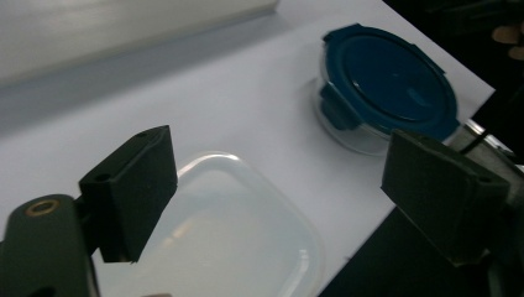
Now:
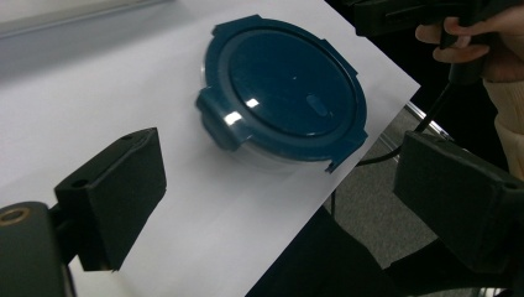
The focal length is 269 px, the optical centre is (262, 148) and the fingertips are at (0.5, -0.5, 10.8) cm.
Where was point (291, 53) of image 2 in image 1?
[389, 55]
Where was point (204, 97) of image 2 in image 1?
[331, 86]
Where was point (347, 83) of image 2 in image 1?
[438, 80]
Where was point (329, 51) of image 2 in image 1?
[418, 54]
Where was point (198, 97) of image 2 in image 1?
[323, 87]
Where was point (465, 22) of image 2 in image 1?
out of view
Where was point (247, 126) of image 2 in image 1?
[366, 111]
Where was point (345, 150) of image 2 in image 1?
[442, 134]
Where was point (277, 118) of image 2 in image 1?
[387, 106]
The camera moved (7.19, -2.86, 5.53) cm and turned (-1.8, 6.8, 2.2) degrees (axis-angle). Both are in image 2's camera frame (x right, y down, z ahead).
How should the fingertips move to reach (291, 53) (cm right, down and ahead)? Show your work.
Match in image 1: (389, 55)
Lens distortion: small
Without the rotation = (389, 55) rotated by (1.8, -6.8, -2.2) degrees = (349, 46)
Disparity in x = 349 − 291 = 58 px
Pixels from centre = 349 − 262 = 87 px
Depth = (focal length × move right − pixels from centre × move ahead) ÷ disparity = (269 × 7.19 − 87 × 5.53) ÷ 58 = (1934.11 − 481.11) ÷ 58 = 1453 ÷ 58 = 25.1 cm
Right of the camera = (x − centre x) × depth ÷ focal length = (291 − 262) × 25.1 ÷ 269 = 2.7 cm
Down from the camera = (y − centre y) × depth ÷ focal length = (53 − 148) × 25.1 ÷ 269 = -8.9 cm
Offset = (right, down, depth) − fingertips = (2.7, -8.9, 25.1) − (0.5, -0.5, 10.8) = (2.2, -8.4, 14.3) cm
Is that point where the fingertips would close? no
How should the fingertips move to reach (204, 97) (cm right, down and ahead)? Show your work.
Match in image 1: (331, 86)
Lens distortion: small
Without the rotation = (331, 86) rotated by (1.8, -6.8, -2.2) degrees = (296, 77)
Disparity in x = 296 − 204 = 92 px
Pixels from centre = 296 − 262 = 34 px
Depth = (focal length × move right − pixels from centre × move ahead) ÷ disparity = (269 × 7.19 − 34 × 5.53) ÷ 92 = (1934.11 − 188.02) ÷ 92 = 1746.09 ÷ 92 = 19.0 cm
Right of the camera = (x − centre x) × depth ÷ focal length = (204 − 262) × 19.0 ÷ 269 = -4.1 cm
Down from the camera = (y − centre y) × depth ÷ focal length = (97 − 148) × 19.0 ÷ 269 = -3.6 cm
Offset = (right, down, depth) − fingertips = (-4.1, -3.6, 19.0) − (0.5, -0.5, 10.8) = (-4.6, -3.1, 8.2) cm
Is that point where the fingertips would close? no
